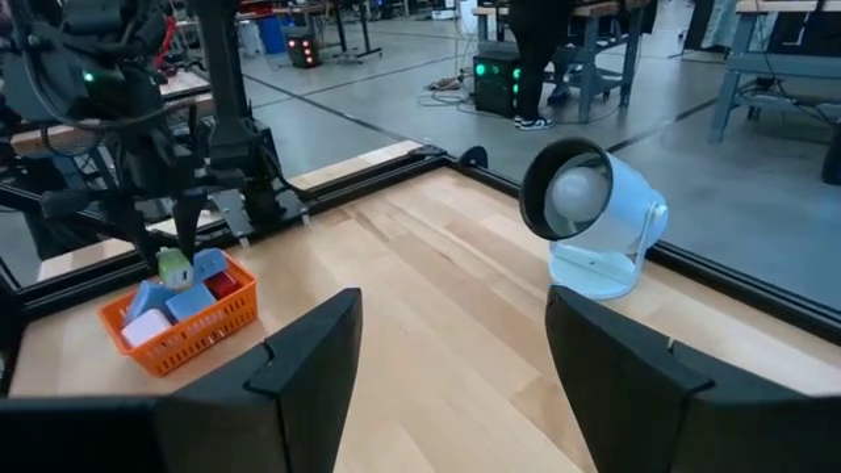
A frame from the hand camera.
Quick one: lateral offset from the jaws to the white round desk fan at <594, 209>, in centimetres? right: 16.9 centimetres
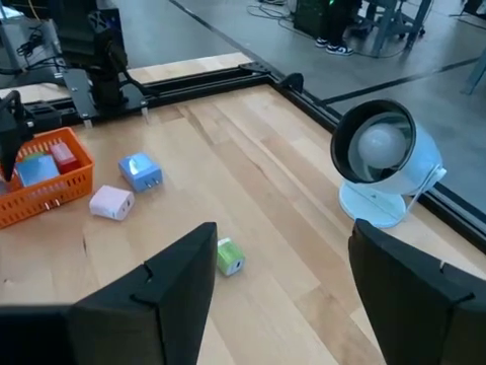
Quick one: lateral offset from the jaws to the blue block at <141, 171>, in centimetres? left: 18.4 centimetres
